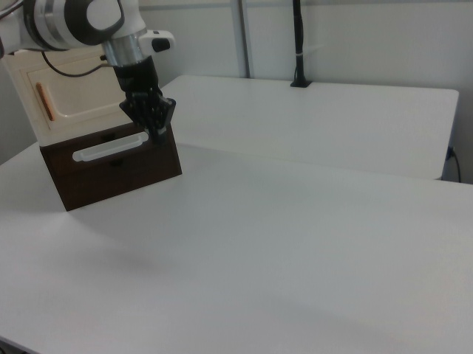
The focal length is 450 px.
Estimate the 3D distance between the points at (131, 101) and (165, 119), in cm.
8.3
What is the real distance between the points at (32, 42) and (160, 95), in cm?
23.7
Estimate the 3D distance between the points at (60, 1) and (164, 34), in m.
0.195
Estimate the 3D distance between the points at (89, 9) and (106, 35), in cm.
5.0
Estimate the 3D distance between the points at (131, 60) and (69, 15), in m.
0.145
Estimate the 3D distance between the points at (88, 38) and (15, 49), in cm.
12.8
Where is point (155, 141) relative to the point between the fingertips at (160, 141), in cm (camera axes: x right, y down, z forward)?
-0.9, 0.0, -0.2
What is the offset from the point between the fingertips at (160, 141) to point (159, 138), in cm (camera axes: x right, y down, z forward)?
0.2, -0.6, -2.1
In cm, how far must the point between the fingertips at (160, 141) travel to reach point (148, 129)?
3.7
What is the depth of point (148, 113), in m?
0.884
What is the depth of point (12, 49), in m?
0.723
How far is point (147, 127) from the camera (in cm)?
91.7
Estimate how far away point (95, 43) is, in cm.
72.9
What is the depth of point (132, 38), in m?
0.794
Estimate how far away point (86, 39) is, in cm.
71.2
